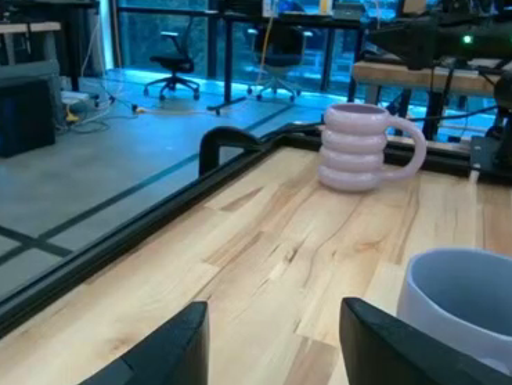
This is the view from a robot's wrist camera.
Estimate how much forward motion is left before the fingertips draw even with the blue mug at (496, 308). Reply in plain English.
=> Along the gripper's pointing direction, the blue mug at (496, 308) lies ahead of the fingertips by 14.1 centimeters.
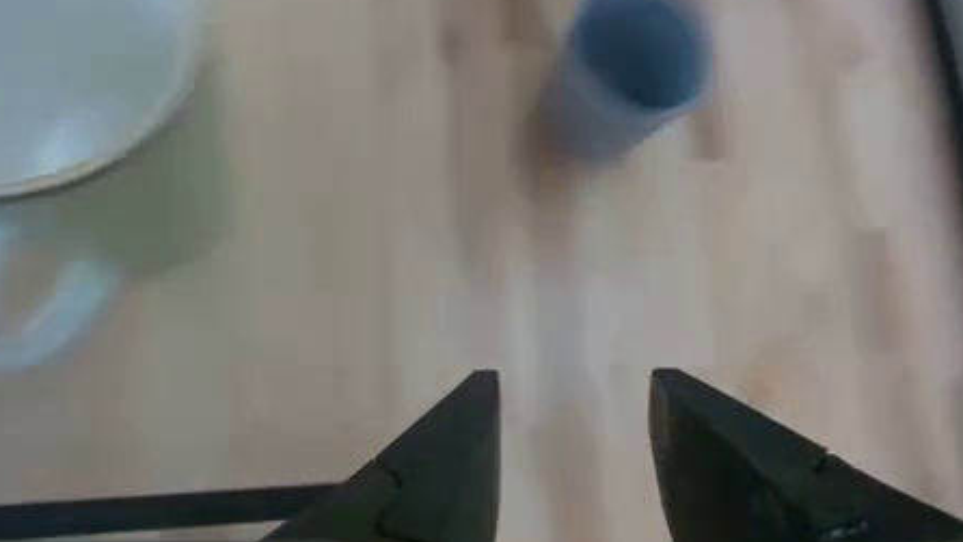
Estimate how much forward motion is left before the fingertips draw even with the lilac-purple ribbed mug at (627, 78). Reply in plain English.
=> Along the gripper's pointing direction, the lilac-purple ribbed mug at (627, 78) lies ahead of the fingertips by 40.2 centimeters.
